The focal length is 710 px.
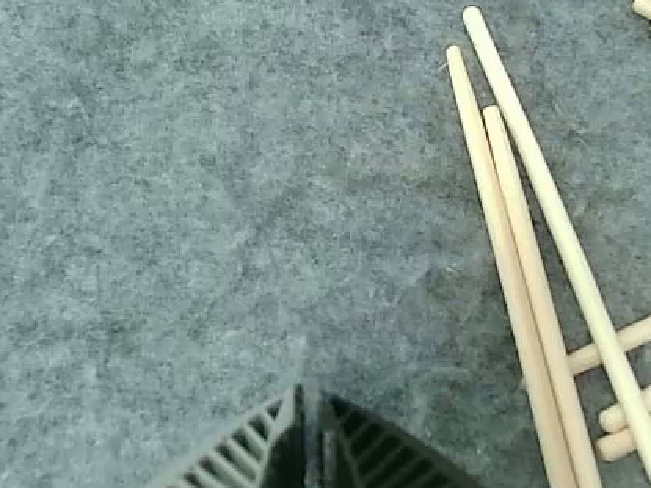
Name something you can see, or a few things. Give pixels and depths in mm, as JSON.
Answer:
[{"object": "bench", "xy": [50, 143], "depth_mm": 186}]

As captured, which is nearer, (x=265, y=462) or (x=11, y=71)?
(x=265, y=462)

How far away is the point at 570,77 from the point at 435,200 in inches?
2.23

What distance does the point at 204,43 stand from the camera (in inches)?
7.93

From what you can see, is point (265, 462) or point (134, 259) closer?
point (265, 462)

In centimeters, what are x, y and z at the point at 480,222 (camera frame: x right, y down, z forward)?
(3.9, -0.6, 18.0)

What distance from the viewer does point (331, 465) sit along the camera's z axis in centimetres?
11.9

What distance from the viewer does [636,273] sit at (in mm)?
177

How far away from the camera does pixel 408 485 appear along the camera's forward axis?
10.2 cm

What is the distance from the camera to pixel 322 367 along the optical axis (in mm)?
164

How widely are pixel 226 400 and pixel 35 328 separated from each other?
0.047 metres

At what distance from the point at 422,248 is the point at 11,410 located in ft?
0.332

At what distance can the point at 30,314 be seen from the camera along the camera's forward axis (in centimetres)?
16.6

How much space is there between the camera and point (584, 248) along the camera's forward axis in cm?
17.9

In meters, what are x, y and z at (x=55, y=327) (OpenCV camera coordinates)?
(-0.062, 0.019, 0.165)

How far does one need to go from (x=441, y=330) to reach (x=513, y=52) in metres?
0.086

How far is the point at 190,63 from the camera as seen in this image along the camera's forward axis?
0.652 ft
